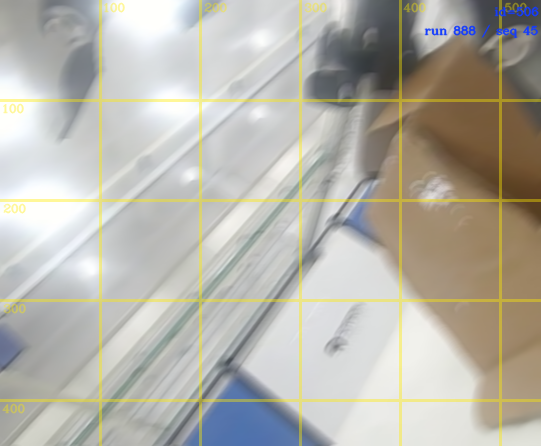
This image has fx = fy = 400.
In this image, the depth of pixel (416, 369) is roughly 0.3 m.
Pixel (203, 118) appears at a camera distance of 5.6 m.
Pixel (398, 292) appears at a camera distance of 3.4 m.
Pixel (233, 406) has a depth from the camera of 2.9 m.
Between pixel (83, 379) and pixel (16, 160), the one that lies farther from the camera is pixel (83, 379).
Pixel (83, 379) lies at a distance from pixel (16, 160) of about 2.6 m.
